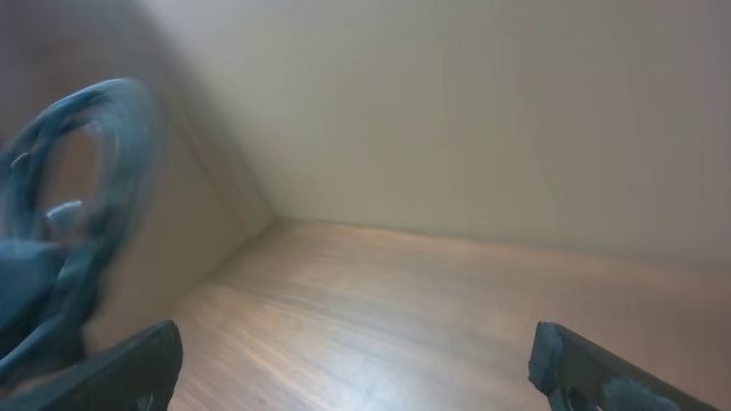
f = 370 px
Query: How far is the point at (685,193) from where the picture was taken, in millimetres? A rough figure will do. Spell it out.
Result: Four hundred forty-one millimetres
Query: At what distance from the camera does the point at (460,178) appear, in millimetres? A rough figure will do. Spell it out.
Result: Six hundred thirty-five millimetres
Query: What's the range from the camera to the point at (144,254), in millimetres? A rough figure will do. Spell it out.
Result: Eight hundred ninety-four millimetres
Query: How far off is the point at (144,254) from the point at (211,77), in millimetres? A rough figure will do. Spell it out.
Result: Four hundred fifty-nine millimetres
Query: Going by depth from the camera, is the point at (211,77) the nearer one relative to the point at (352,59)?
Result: Nope
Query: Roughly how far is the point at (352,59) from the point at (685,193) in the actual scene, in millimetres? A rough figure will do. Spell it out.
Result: Four hundred ninety-eight millimetres
